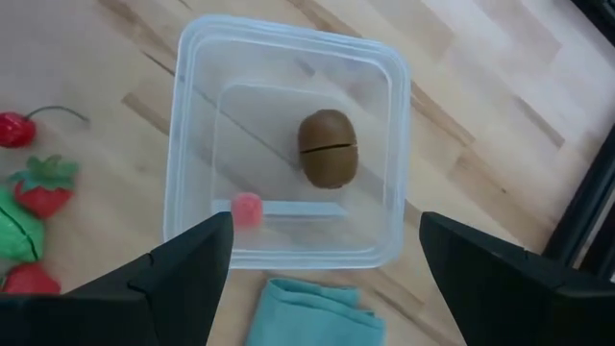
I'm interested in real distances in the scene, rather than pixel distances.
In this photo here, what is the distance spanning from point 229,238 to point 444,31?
12.82 inches

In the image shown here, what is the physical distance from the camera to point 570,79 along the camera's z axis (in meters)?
0.356

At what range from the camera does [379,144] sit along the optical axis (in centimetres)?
30.6

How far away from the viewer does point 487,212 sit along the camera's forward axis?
33.1 cm

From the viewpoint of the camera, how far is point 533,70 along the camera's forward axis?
345 mm

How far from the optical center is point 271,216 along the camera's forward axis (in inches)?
11.18

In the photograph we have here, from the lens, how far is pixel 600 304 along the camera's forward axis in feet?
0.168

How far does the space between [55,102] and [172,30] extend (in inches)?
4.33

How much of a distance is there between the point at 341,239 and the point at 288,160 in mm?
90

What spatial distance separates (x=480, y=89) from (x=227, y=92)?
26.3 centimetres

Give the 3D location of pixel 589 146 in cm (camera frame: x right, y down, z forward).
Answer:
(33.2, -3.1, 36.3)

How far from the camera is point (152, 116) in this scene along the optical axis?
0.262 metres

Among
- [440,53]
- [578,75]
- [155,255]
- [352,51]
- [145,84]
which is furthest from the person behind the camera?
[578,75]

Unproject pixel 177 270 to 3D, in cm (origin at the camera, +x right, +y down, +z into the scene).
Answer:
(-2.7, 2.1, 6.6)

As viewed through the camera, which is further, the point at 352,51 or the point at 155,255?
the point at 352,51

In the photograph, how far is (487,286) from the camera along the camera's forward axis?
0.076 m

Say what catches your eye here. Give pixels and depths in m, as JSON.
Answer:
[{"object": "tupperware", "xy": [287, 144], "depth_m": 0.288}]

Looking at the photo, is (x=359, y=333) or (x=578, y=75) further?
(x=578, y=75)
